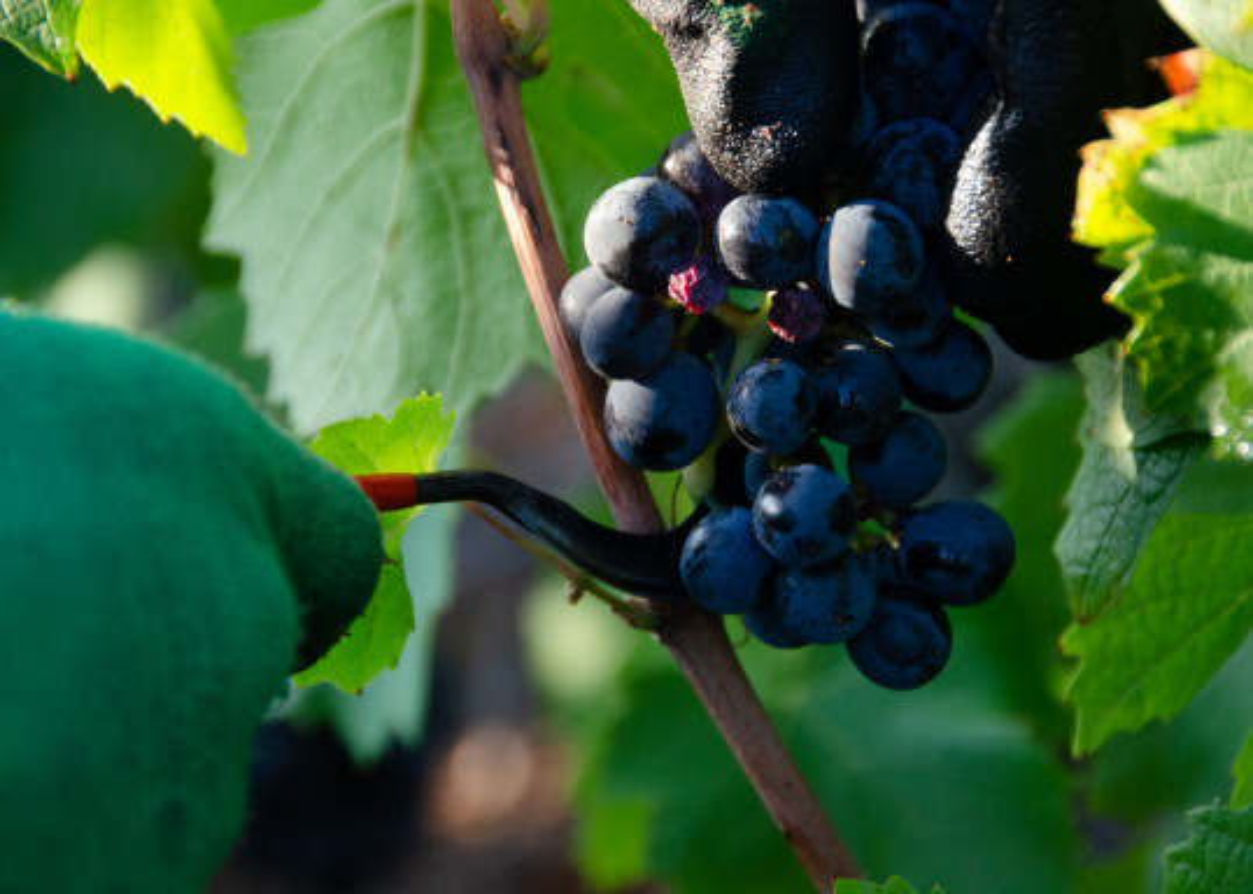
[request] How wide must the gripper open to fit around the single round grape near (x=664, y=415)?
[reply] 1.6 cm
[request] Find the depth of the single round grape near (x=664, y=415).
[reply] 31.3 cm
